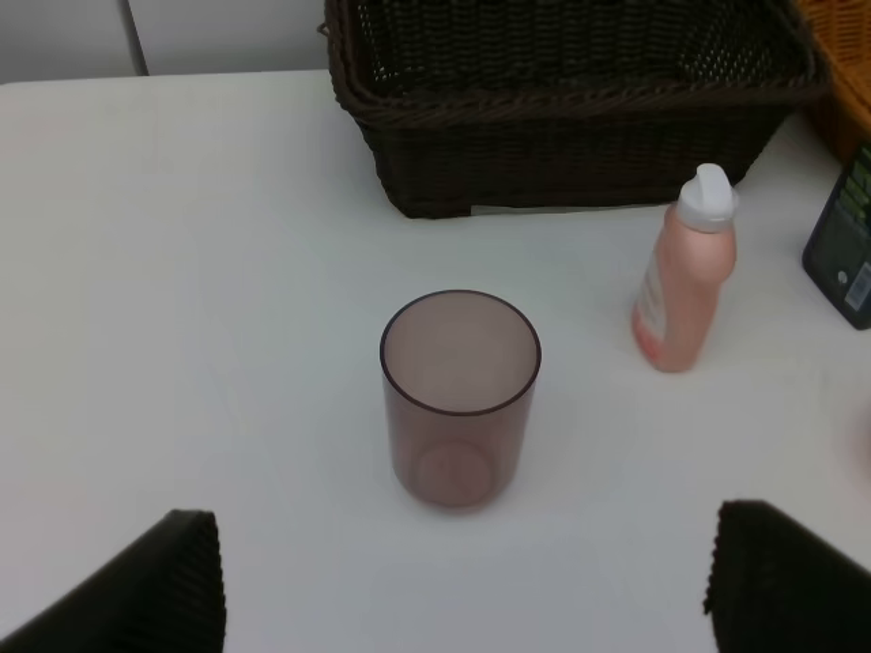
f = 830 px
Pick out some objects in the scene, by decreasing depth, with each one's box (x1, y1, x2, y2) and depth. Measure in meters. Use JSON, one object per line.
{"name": "orange wicker basket", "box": [798, 0, 871, 163], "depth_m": 0.667}
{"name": "dark brown wicker basket", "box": [327, 0, 829, 218], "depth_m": 0.465}
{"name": "pink bottle", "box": [631, 165, 736, 373], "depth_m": 0.441}
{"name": "translucent brown cup", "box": [380, 290, 542, 509], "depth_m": 0.404}

